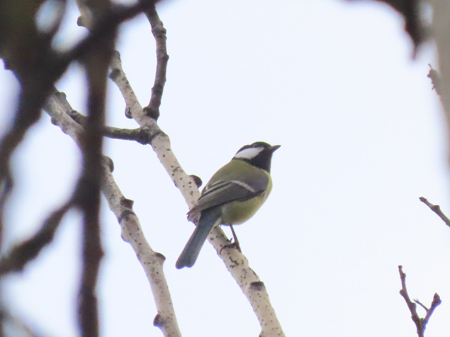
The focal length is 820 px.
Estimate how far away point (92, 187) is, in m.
0.306
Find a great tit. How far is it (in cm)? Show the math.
Pixel: (231, 196)
Edge pixels: (176, 266), (274, 145)
Apparent size = √((274 − 176)² + (266 − 145)²) = 156 px
Physical size ≈ 13.5 cm
Depth = focal length × physical size / apparent size = 820 × 13.5 / 156 = 71.0 cm
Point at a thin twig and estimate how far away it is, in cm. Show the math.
Pixel: (159, 63)
Edge pixels: (153, 5), (156, 119)
Apparent size = √((156 − 153)² + (119 − 5)²) = 114 px
Physical size ≈ 8.5 cm
Depth = focal length × physical size / apparent size = 820 × 8.5 / 114 = 61.1 cm
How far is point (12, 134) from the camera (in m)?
0.305
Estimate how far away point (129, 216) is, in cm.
48.2
